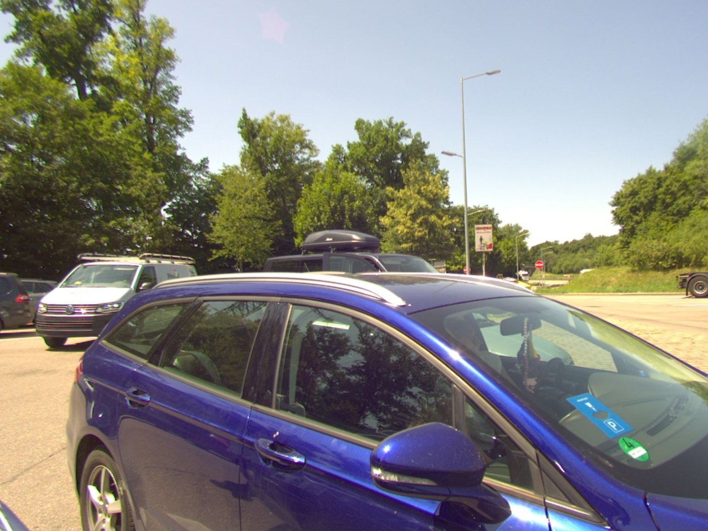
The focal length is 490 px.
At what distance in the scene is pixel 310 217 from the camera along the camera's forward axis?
3502 centimetres

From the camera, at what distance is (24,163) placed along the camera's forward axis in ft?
94.9

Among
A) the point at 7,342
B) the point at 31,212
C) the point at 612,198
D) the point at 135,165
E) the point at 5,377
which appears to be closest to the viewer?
the point at 5,377

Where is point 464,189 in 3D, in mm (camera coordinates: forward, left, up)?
(26912, -6128, 4064)

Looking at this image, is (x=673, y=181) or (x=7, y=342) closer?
(x=7, y=342)

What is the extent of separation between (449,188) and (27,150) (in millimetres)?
23347

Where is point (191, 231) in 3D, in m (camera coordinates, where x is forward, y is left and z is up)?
(38.85, 12.36, 2.50)

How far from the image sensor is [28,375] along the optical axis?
324 inches

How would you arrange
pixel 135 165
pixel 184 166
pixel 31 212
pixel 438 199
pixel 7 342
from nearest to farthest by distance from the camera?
1. pixel 7 342
2. pixel 438 199
3. pixel 31 212
4. pixel 135 165
5. pixel 184 166

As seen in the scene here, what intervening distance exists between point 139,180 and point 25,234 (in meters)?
6.17

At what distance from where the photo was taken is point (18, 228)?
83.4 feet

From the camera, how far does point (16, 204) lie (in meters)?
25.0

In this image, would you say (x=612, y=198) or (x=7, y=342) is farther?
(x=612, y=198)

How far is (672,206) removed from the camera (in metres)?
42.3

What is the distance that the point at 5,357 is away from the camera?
1028 cm

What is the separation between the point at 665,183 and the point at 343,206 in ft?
99.7

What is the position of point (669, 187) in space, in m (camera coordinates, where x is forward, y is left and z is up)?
(43.21, -28.98, 6.99)

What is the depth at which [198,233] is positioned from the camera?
3853cm

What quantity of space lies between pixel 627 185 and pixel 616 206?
2664 mm

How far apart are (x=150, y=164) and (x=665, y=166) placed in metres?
46.5

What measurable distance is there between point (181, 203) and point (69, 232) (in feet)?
47.2

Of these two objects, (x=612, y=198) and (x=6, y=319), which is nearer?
(x=6, y=319)

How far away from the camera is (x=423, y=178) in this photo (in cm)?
2468
